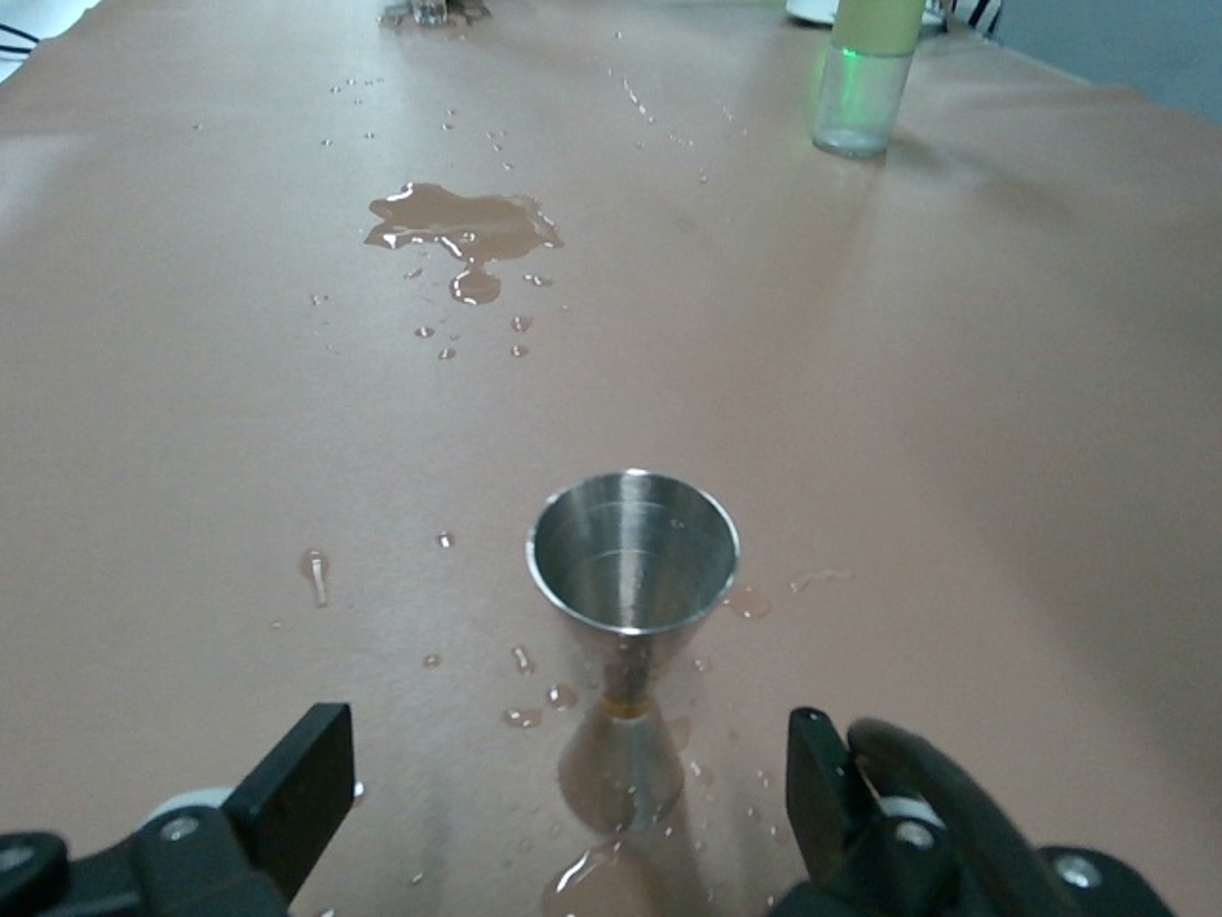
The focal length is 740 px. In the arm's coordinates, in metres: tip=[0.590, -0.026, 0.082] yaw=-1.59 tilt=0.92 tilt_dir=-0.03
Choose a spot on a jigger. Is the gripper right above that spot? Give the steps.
Jigger: pixel (632, 633)
Spot straight below the gripper: (580, 883)
Gap right in the picture ≈ 0.014 m
Gap up in the picture ≈ 0.015 m
Picture right, in the arm's axes = (cos(yaw), sin(yaw)) = (cos(-1.59), sin(-1.59)) = (-0.019, -1.000)
Picture up, in the arm's axes = (-sin(yaw), cos(yaw)) = (1.000, -0.019)
Move = gap right × picture right + gap up × picture up = 0.014 × (-0.019, -1.000) + 0.015 × (1.000, -0.019) = (0.015, -0.014) m
New position = tip + move = (0.590, -0.026) + (0.015, -0.014) = (0.605, -0.040) m
Distance to move = √(0.015² + (-0.014)²) = 0.021 m
Lined up (within 0.02 m)? 0.021 ≥ 0.02, so no
